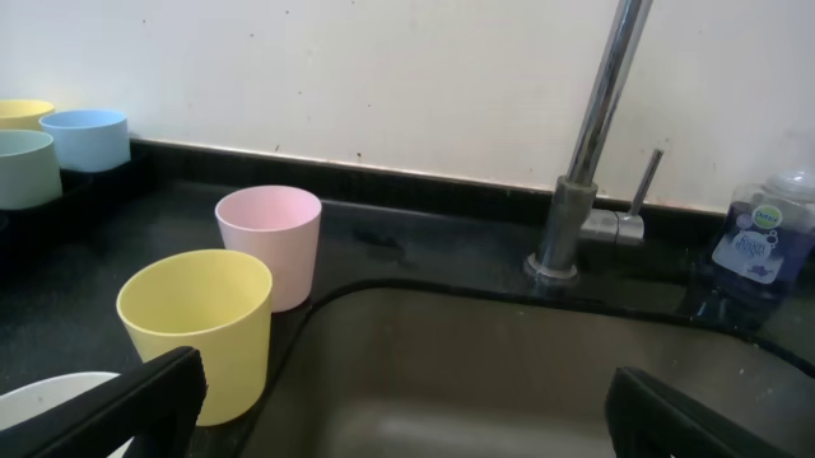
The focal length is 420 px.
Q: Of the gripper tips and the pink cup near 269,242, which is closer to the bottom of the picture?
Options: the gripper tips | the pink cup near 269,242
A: the gripper tips
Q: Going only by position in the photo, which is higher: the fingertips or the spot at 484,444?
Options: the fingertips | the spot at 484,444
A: the fingertips
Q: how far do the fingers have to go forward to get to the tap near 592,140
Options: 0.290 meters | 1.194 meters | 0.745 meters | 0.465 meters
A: 0.290 meters
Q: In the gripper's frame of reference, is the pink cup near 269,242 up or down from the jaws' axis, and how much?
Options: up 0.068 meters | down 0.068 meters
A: down 0.068 meters
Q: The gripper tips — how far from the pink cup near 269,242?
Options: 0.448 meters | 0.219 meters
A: 0.219 meters
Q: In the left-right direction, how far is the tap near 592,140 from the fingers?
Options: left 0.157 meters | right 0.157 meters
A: right 0.157 meters
